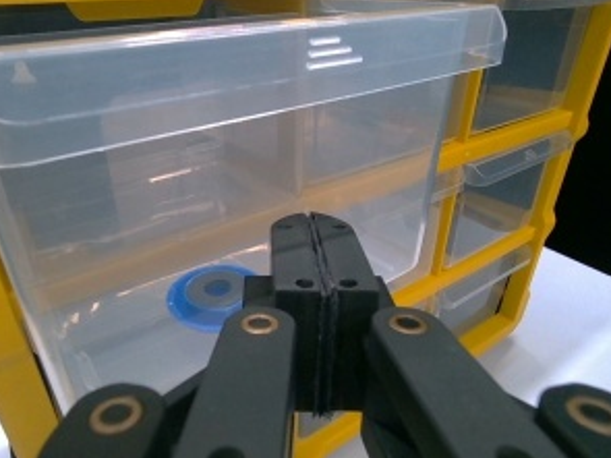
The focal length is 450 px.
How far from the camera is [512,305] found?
1.385 feet

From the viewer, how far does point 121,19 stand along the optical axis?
12.8cm

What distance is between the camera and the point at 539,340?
1.433ft

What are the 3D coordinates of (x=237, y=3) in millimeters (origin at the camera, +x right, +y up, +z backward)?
(-24, 78, -152)

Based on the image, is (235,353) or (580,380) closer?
(235,353)

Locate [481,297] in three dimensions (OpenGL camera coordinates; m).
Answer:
(0.149, -0.058, -0.400)

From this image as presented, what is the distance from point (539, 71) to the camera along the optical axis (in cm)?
29.9

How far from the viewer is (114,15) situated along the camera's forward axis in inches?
4.84

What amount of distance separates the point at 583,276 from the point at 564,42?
0.315 meters

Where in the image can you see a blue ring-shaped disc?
(208, 291)

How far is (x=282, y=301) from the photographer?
85 millimetres

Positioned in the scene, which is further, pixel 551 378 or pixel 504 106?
pixel 551 378

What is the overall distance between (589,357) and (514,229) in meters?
0.152

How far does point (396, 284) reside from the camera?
0.295 metres

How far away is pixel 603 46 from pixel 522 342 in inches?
10.05

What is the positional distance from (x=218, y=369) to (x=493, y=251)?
330 mm

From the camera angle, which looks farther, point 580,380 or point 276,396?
point 580,380

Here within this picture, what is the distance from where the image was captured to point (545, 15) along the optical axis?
0.908ft
